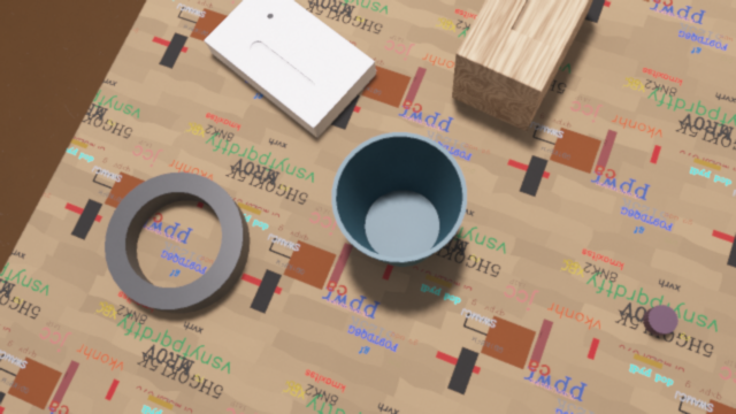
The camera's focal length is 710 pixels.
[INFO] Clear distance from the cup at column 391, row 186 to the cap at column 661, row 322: 16 cm
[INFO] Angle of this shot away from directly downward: 16°
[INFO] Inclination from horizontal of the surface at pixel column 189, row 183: 0°
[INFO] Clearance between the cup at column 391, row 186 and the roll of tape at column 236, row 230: 8 cm
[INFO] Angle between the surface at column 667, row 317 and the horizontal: 0°
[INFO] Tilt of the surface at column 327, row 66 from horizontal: 0°
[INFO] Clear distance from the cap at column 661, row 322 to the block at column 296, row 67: 28 cm
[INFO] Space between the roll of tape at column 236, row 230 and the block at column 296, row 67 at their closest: 8 cm
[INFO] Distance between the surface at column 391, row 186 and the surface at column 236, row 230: 12 cm
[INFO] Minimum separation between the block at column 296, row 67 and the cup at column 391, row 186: 7 cm
